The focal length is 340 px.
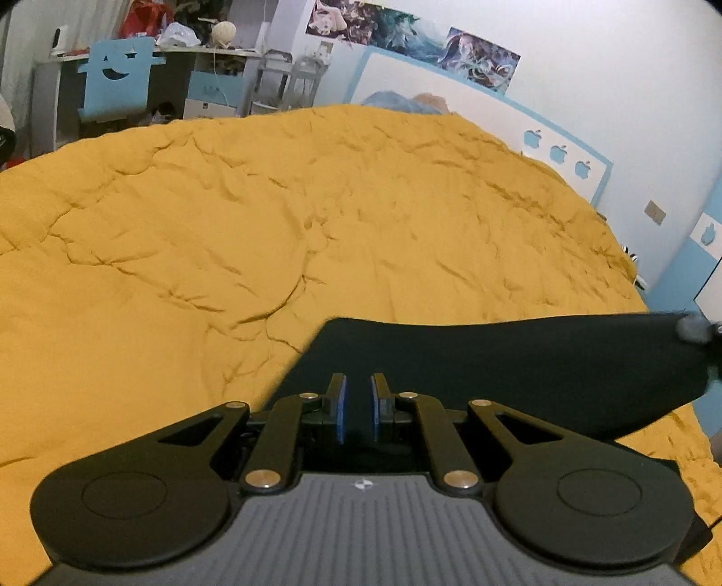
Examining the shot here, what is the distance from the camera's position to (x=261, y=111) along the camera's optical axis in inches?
65.18

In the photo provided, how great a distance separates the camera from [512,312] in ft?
1.730

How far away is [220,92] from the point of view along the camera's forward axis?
1596mm

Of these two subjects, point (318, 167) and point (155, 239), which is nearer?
point (155, 239)

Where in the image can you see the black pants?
[519,361]

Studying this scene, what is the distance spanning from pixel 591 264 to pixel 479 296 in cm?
76.8

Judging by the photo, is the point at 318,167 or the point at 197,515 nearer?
the point at 197,515

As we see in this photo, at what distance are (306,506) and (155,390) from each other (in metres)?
0.212

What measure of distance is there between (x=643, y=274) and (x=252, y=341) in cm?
251.6

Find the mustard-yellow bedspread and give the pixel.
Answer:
(271, 226)

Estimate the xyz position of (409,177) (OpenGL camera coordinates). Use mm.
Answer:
(138, 350, -931)

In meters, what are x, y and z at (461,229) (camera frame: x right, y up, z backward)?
(0.233, 0.161, -0.756)

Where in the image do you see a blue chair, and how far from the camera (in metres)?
[118,77], 1.096 metres

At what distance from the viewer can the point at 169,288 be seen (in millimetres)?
314

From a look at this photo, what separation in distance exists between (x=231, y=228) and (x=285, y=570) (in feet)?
1.502

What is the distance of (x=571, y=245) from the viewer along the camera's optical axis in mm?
1058

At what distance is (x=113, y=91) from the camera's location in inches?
44.38

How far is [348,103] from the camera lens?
180.6 cm

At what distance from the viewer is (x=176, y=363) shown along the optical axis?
239 millimetres

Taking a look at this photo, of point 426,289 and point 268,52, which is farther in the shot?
point 268,52
